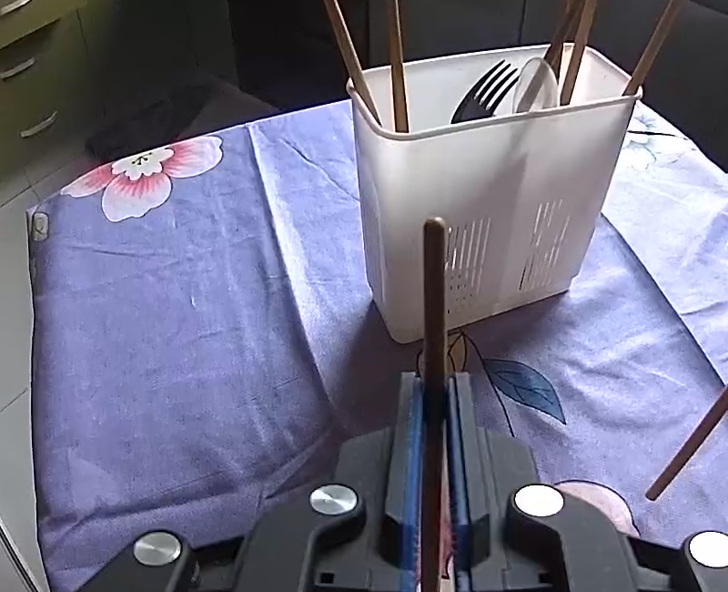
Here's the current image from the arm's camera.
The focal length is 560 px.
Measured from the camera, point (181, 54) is 1804 millimeters away.
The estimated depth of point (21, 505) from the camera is 979 millimeters.
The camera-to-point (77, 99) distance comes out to 1604 millimeters.
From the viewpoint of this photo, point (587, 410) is 306 millimeters away.
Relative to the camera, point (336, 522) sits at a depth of 78 millimeters.
